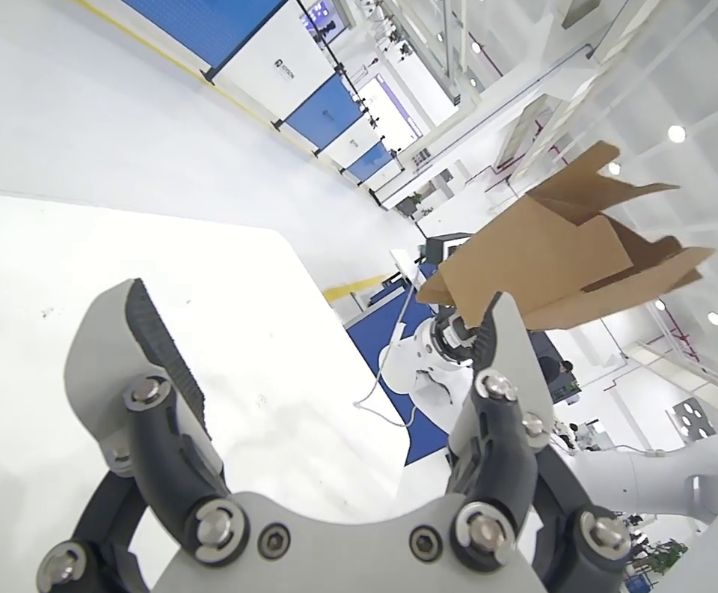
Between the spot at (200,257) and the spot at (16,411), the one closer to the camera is the spot at (16,411).
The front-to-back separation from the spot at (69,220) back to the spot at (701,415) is 5.28 meters.
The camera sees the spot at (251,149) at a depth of 3.22 meters.
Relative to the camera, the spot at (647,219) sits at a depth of 5.74 meters.
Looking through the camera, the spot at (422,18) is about 6.25 meters away.
